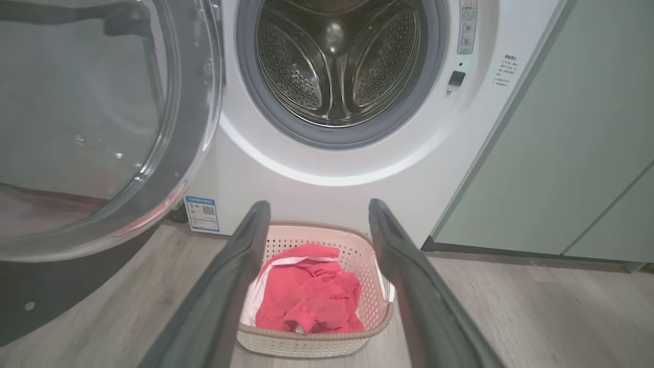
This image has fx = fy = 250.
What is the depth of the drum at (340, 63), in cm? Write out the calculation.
Actual size ~ 27.1 cm
Edge pixels: (259, 63), (415, 63)
Apparent size = 415 - 259 = 156 px
Depth = focal length * actual size / apparent size = 250 * 27.1 / 156 = 43.4 cm
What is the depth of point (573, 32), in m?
0.382
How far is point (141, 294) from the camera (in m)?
0.545
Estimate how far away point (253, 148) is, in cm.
52.2
